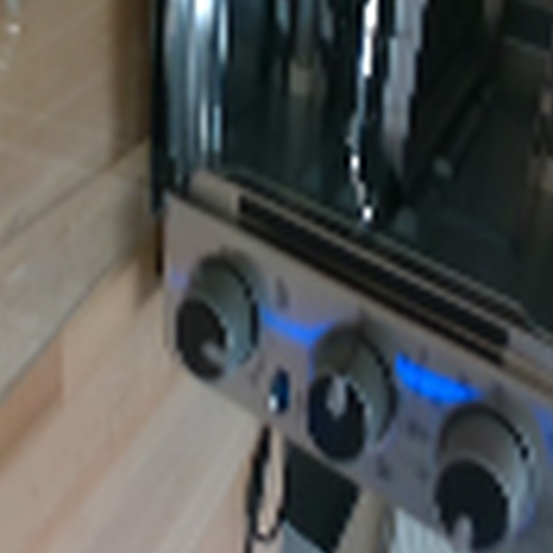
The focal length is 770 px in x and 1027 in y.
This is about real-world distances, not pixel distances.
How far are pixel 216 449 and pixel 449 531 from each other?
0.27 meters

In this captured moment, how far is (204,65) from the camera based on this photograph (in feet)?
1.14

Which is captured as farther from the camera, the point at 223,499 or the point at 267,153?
the point at 223,499

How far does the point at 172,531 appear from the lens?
0.52 metres

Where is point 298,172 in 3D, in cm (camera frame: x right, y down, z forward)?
(1.0, -3.6, 36.2)

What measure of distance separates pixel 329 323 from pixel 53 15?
14.7cm

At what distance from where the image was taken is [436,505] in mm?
313

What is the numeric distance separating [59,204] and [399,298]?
0.14 metres

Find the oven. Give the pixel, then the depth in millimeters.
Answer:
(436, 216), 350 millimeters

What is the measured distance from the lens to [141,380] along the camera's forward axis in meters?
0.43

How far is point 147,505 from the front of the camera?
472mm

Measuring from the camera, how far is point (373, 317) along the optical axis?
326 mm

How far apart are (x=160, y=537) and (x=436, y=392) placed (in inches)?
9.69

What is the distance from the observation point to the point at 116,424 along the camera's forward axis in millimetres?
412

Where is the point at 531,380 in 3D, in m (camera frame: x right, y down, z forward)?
(0.099, 0.030, 0.309)

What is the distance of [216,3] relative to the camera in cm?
34.1

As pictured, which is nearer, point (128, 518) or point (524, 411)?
point (524, 411)

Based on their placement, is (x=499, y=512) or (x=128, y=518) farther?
(x=128, y=518)
